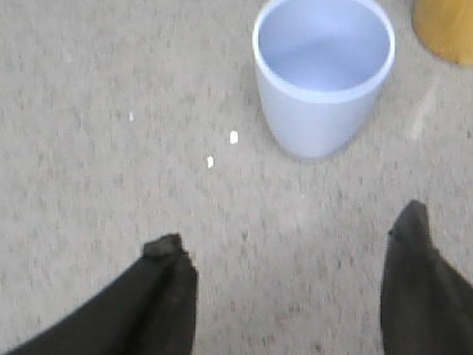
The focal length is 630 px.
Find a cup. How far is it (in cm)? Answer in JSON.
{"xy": [321, 35], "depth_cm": 38.6}
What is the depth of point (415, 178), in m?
0.422
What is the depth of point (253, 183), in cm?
41.6
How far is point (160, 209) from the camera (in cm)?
40.5
